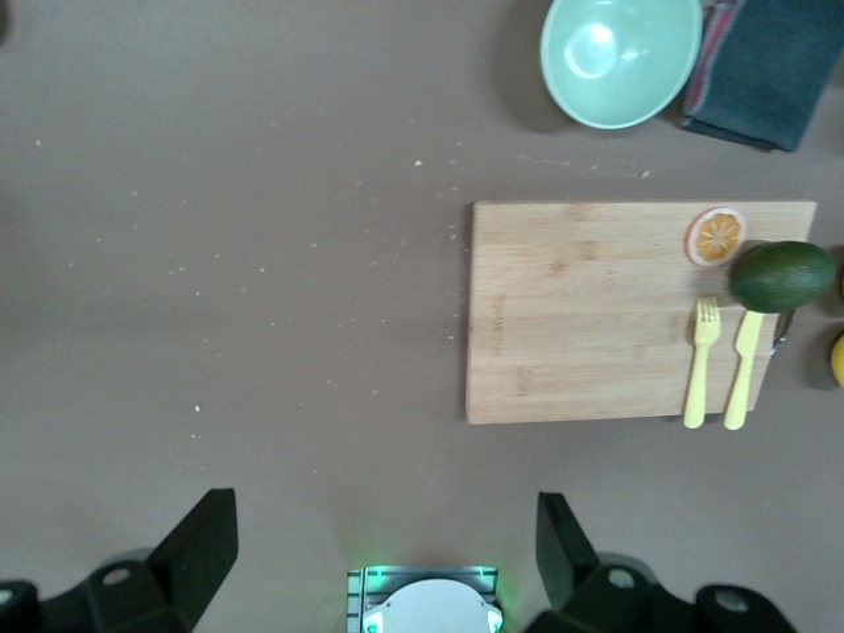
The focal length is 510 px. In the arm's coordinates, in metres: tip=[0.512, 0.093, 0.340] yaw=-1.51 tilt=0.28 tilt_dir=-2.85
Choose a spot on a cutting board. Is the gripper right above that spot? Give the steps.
Cutting board: at (587, 289)
Where the gripper would land: (385, 245)
Gap right in the image ≈ 0.195 m
Gap up in the image ≈ -0.045 m
Image right, in the arm's axes = (cos(yaw), sin(yaw)) = (cos(-1.51), sin(-1.51)) = (0.061, -0.998)
Image up, in the arm's axes = (-sin(yaw), cos(yaw)) = (0.998, 0.061)
Move = gap right * image right + gap up * image up = 0.195 * (0.061, -0.998) + (-0.045) * (0.998, 0.061) = (-0.033, -0.197) m
New position = tip + move = (0.512, 0.093) + (-0.033, -0.197) = (0.479, -0.104) m
Length of the move = sqrt((-0.033)^2 + (-0.197)^2) = 0.200 m
Lined up (within 0.02 m)? 0.200 >= 0.02, so no
